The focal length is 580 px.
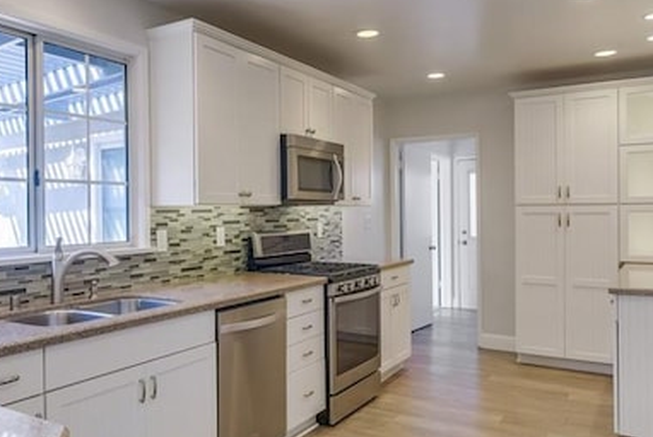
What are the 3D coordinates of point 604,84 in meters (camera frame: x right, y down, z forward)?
(2.17, -1.07, 4.93)

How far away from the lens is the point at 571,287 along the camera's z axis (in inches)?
198

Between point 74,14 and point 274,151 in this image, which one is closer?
point 74,14

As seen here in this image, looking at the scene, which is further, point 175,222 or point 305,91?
point 305,91

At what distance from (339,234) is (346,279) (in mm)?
1519

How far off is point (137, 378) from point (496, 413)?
258 cm

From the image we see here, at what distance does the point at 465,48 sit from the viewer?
4.31m

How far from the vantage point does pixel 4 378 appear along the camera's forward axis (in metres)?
1.64

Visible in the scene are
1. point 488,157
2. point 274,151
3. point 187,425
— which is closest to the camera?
point 187,425

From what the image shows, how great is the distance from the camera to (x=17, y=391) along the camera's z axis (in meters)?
1.68

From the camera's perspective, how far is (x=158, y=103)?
3076 millimetres

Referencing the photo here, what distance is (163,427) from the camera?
2.25 metres

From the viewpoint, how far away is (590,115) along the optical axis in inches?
196

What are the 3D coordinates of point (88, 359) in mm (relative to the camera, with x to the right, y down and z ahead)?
(-832, 492, 1912)

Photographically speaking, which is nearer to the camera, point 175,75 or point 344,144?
point 175,75

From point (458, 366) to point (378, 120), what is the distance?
2543 mm

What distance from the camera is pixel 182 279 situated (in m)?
3.30

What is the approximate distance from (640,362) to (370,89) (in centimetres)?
330

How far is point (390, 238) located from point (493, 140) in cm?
141

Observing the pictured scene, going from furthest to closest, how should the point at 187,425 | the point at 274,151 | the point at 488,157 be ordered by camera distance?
1. the point at 488,157
2. the point at 274,151
3. the point at 187,425

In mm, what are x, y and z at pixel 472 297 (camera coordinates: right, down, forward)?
(1889, 1053, 7981)

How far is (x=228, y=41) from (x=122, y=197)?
106 centimetres

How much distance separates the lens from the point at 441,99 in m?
5.92
